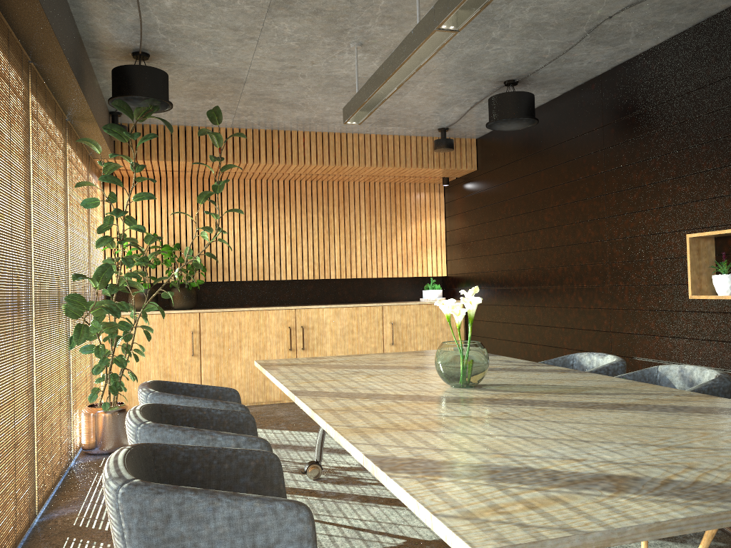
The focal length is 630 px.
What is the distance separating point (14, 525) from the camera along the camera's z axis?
143 inches

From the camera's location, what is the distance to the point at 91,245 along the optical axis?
7.13 m

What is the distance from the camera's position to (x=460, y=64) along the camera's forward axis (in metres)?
5.76

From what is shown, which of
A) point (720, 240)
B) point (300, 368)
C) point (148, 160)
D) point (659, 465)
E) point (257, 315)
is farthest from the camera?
point (257, 315)

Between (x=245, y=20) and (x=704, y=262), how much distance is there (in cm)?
392

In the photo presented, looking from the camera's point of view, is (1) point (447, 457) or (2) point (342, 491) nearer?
(1) point (447, 457)

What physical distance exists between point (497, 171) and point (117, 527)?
7025mm

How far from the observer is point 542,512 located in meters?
1.51

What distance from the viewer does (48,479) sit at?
4.56 metres

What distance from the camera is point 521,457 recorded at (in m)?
2.00

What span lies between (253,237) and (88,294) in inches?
104

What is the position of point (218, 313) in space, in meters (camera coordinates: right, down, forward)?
(-1.89, 0.51, 8.14)

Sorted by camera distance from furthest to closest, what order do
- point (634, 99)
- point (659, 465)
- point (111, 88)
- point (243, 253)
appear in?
1. point (243, 253)
2. point (111, 88)
3. point (634, 99)
4. point (659, 465)

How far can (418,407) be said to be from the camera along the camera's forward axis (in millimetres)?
2870

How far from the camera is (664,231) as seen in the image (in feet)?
17.6

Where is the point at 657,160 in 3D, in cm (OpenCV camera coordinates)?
(250, -98, 543)

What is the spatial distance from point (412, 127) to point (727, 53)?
387 centimetres

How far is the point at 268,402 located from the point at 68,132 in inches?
165

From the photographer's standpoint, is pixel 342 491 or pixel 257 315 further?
pixel 257 315

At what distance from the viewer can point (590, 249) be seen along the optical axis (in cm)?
633

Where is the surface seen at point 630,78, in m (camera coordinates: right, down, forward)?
(2.40, -1.77, 5.72)

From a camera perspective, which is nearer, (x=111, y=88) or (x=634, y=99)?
(x=634, y=99)

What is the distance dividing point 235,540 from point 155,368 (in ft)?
21.1
